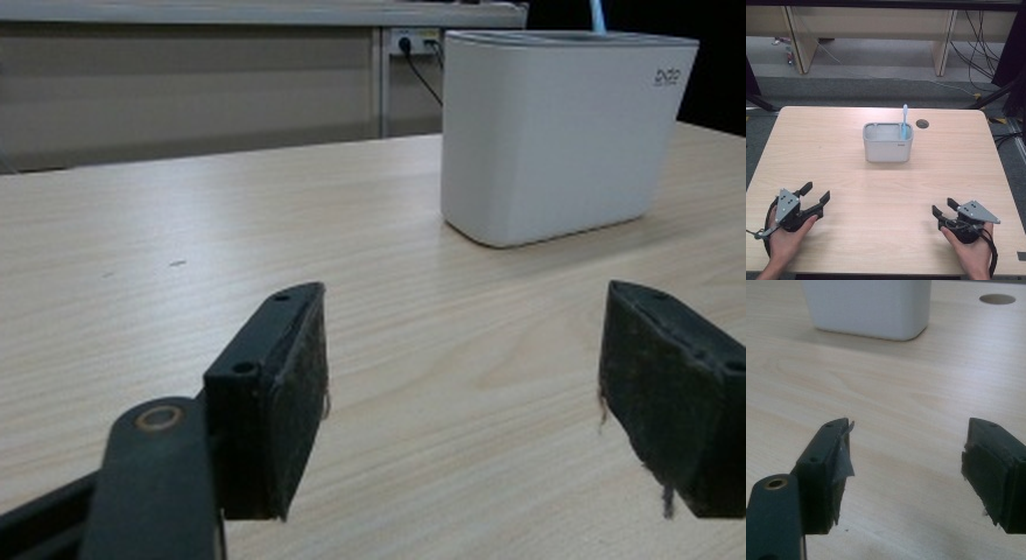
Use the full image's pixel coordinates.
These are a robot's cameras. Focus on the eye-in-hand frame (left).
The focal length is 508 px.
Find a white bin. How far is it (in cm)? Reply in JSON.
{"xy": [565, 127], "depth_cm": 27.3}
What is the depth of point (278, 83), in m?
1.475
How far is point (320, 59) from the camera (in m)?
1.504
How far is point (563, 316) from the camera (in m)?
0.242
